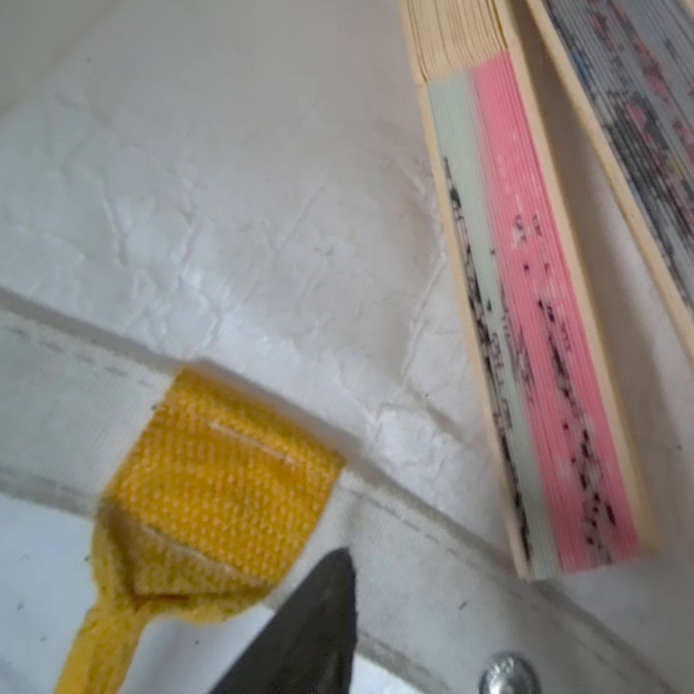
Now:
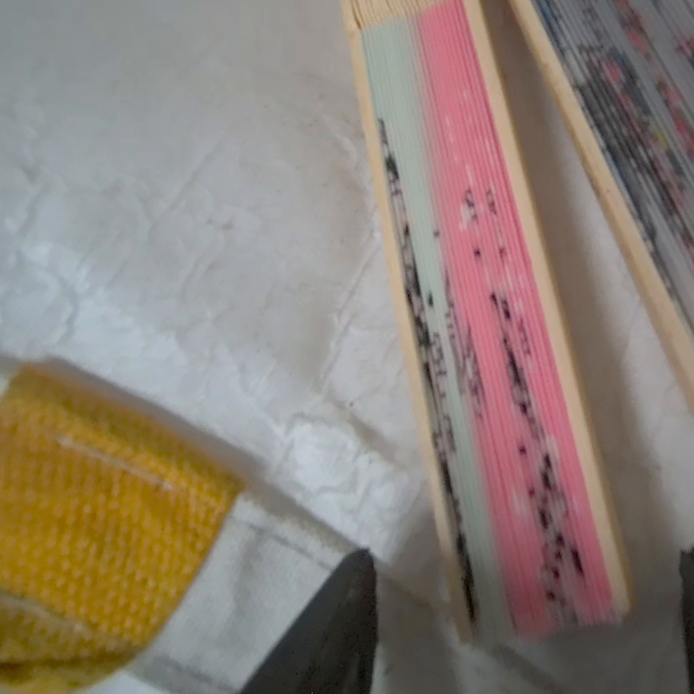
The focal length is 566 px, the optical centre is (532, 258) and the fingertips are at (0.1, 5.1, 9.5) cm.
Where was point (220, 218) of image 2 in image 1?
[324, 246]
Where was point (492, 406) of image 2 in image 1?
[541, 390]
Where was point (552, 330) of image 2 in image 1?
[588, 331]
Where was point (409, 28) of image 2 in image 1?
[466, 80]
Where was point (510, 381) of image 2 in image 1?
[554, 371]
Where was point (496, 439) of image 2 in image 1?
[544, 417]
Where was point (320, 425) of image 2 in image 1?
[402, 412]
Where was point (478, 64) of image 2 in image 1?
[524, 110]
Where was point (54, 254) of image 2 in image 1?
[205, 279]
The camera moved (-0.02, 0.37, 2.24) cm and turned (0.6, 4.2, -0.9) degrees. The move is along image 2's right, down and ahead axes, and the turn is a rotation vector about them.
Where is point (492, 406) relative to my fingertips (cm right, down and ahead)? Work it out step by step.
Same point in image 1: (541, 390)
Lens distortion: small
Without the rotation = (541, 390) rotated by (-0.6, -4.2, 0.9) degrees = (497, 396)
Parallax in y = 396 - 406 = -10 px
Pixels from centre = 396 - 258 = 138 px
Depth = (focal length * move down - pixels from centre * move ahead) / parallax = (566 * 0.37 - 138 * 2.24) / (-10) = (209.42 - 309.12) / (-10) = -99.7 / (-10) = 10.0 cm
Right of the camera: about -0.7 cm
Down from the camera: about 2.4 cm
From the fingertips = (right, down, depth) - fingertips = (-0.7, 2.4, 10.0) - (0.1, 5.1, 9.5) = (-0.8, -2.7, 0.5) cm
If I closed now, would that point be between the fingertips? no
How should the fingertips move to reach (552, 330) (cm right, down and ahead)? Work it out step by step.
Same point in image 1: (588, 331)
Lens distortion: small
Without the rotation = (588, 331) rotated by (-0.6, -4.2, 0.9) degrees = (545, 337)
Parallax in x = 545 - 552 = -7 px, too small to triangulate
Estimated depth: about 9.8 cm
Right of the camera = (x - centre x) * depth / focal length = (552 - 532) * 9.8 / 566 = 0.3 cm
Down from the camera = (y - centre y) * depth / focal length = (330 - 258) * 9.8 / 566 = 1.2 cm
From the fingertips = (right, down, depth) - fingertips = (0.3, 1.2, 9.8) - (0.1, 5.1, 9.5) = (0.2, -3.9, 0.3) cm
If I closed now, would that point be between the fingertips? no
